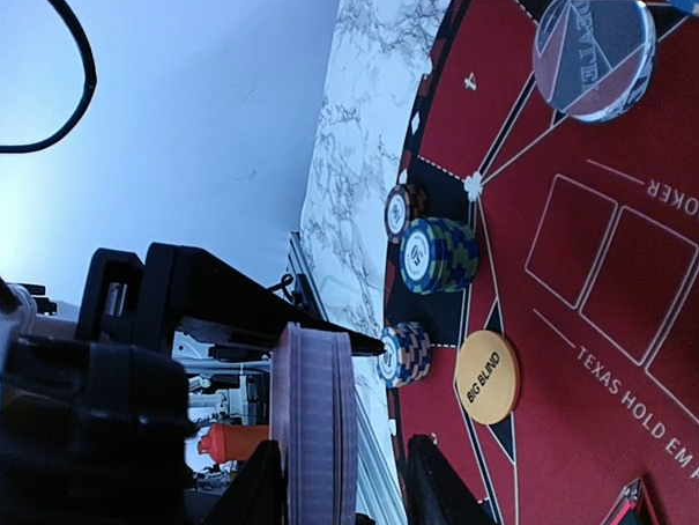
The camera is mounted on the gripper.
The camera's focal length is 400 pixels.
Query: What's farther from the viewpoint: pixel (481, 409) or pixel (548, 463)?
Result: pixel (481, 409)
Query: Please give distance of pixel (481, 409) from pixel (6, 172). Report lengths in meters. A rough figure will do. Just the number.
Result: 0.78
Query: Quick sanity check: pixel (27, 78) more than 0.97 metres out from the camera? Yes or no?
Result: no
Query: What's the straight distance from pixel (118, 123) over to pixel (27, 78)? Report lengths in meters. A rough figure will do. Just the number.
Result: 0.19
